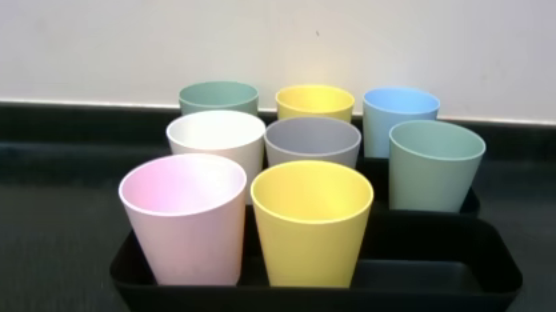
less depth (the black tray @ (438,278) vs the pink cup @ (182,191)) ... the pink cup
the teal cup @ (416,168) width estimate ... 6.5 cm
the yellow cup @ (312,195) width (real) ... 6.2 cm
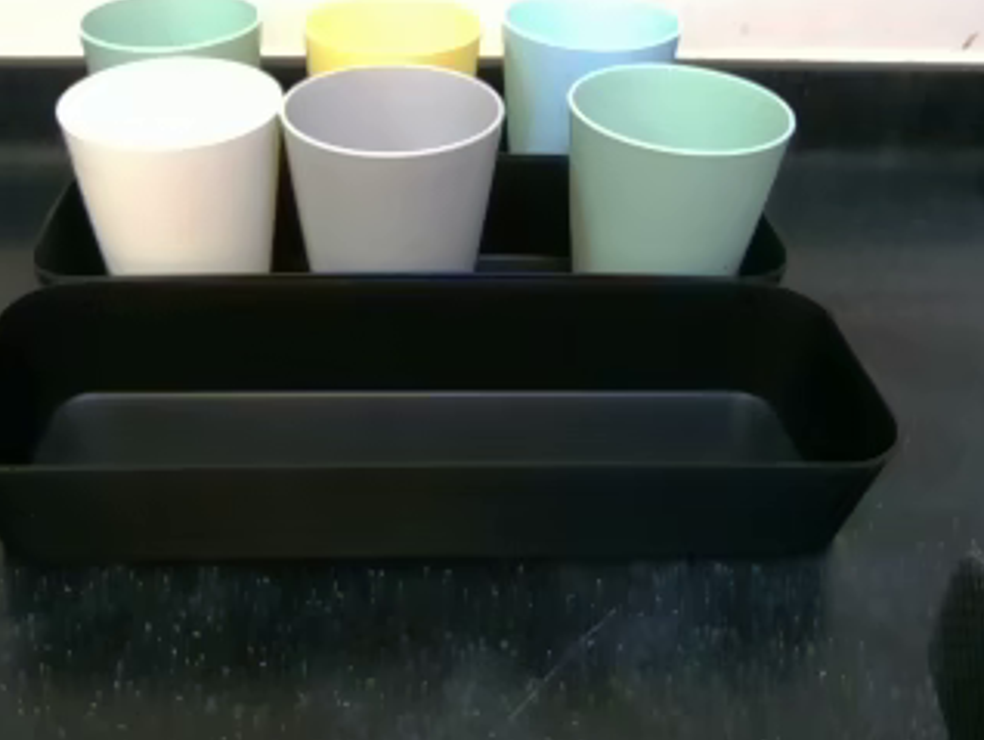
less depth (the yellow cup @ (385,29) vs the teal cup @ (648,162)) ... the teal cup
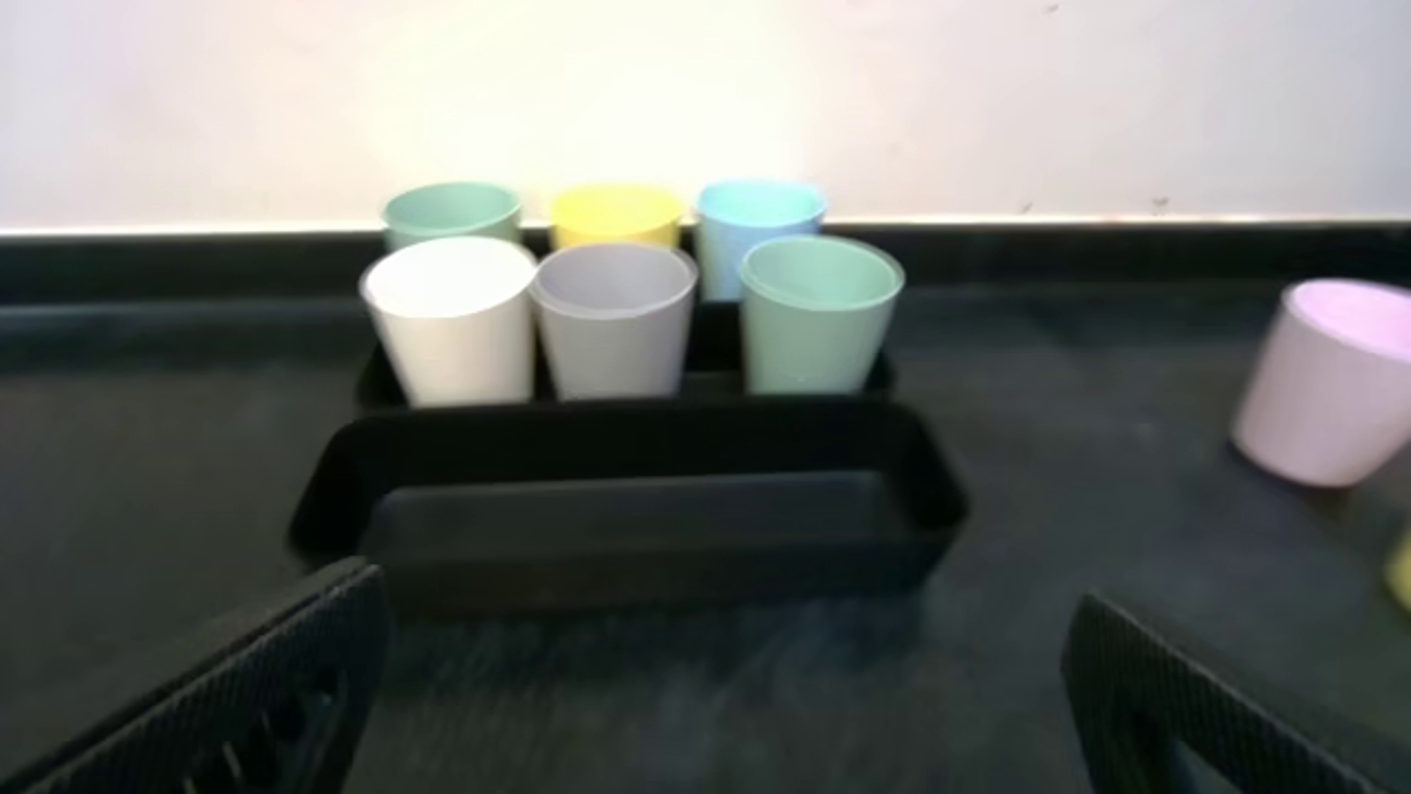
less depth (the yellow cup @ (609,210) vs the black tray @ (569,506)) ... the black tray
